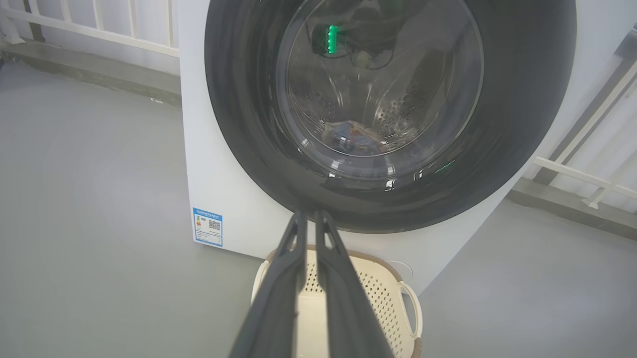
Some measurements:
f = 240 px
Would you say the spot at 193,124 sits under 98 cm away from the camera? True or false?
True.
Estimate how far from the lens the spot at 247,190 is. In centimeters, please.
Around 49.2 cm.
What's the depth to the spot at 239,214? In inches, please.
Approximately 21.0 in.
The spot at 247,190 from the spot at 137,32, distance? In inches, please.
Approximately 45.3 in.
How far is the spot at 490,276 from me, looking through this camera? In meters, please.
Its depth is about 0.810 m.
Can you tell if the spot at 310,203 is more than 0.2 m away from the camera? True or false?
True.
